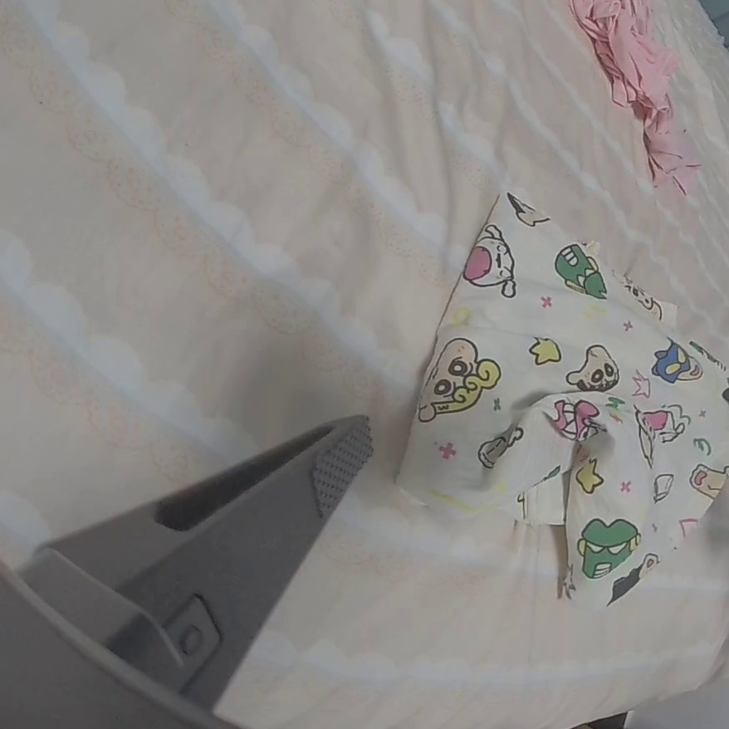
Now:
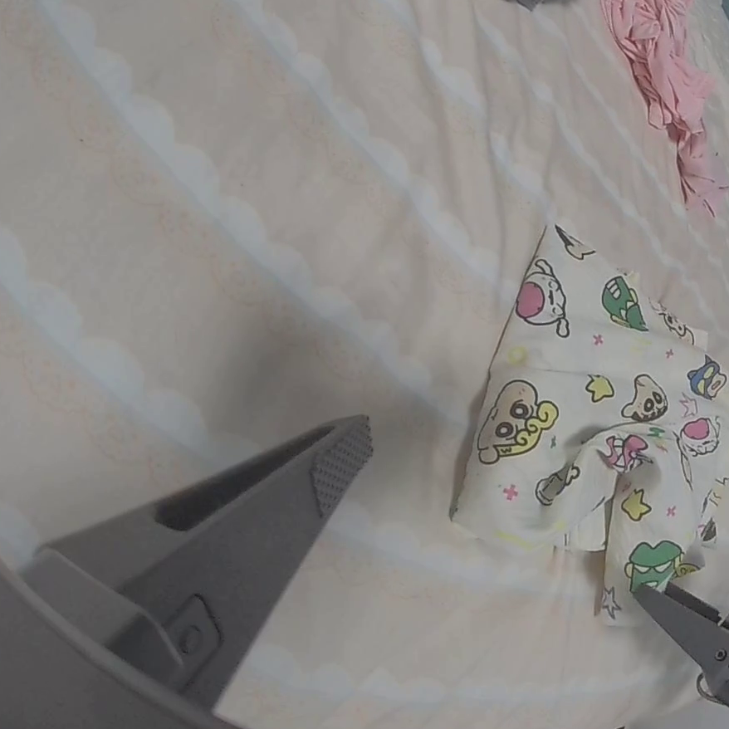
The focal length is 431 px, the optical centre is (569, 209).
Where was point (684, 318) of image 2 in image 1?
[652, 292]
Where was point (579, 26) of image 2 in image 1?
[537, 5]
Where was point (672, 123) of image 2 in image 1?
[637, 100]
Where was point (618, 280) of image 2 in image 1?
[574, 248]
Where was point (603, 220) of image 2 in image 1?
[561, 191]
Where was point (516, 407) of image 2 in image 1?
[455, 364]
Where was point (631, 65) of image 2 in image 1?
[593, 44]
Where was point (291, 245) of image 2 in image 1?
[232, 201]
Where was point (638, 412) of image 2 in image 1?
[585, 380]
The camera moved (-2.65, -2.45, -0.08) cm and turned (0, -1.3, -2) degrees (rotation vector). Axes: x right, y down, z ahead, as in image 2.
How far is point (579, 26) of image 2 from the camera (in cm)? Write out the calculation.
Same point in image 1: (537, 5)
Lens distortion: too large to triangulate
Depth by eye ~ 42.4 cm
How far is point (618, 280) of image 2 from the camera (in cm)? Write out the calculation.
Same point in image 1: (574, 248)
Lens distortion: small
Corrected for the turn = (574, 248) rotated by (0, 1.3, 2) degrees = (582, 248)
Disparity in x = 582 - 618 = -36 px
Pixels from centre = 582 - 569 = 13 px
Depth = (focal length * move right - pixels from centre * move ahead) / disparity = (431 * (-2.65) - 13 * (-0.08)) / (-36) = (-1142.15 - (-1.04)) / (-36) = -1141.11 / (-36) = 31.7 cm
